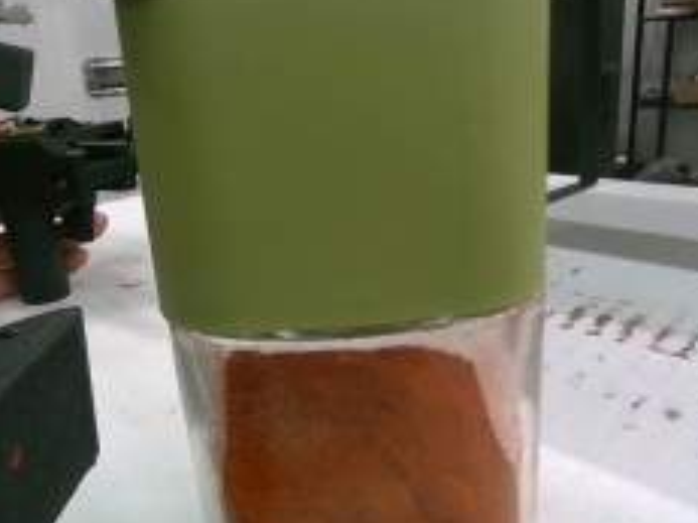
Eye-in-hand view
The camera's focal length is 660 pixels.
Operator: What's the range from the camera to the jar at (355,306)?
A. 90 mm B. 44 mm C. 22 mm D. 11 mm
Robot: A
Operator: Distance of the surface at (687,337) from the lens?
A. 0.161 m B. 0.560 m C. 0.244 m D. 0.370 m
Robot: C
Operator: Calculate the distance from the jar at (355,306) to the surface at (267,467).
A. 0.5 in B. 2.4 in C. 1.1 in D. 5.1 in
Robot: C
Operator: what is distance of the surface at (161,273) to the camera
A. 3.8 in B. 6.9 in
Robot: A
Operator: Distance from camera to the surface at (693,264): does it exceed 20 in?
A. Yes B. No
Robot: B
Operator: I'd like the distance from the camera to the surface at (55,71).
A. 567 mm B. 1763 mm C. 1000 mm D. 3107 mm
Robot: B
